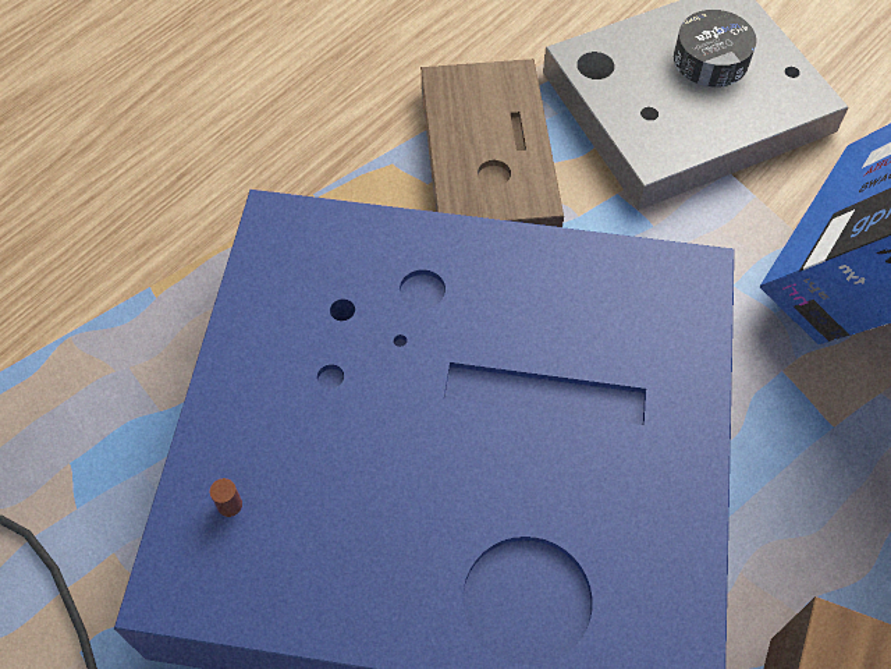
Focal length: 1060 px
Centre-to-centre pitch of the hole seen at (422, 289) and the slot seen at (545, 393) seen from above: 6.8 centimetres
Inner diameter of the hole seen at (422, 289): 1.9 centimetres
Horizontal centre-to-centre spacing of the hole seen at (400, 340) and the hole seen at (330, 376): 3.1 centimetres
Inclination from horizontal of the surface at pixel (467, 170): 0°
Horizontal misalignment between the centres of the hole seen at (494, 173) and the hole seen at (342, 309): 11.4 centimetres
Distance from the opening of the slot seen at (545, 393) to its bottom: 0.4 centimetres
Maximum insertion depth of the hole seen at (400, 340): 0.4 centimetres
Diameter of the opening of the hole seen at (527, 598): 4.5 centimetres
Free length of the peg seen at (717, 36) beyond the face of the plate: 1.5 centimetres
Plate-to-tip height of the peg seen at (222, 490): 1.4 centimetres
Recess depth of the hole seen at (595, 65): 1.4 centimetres
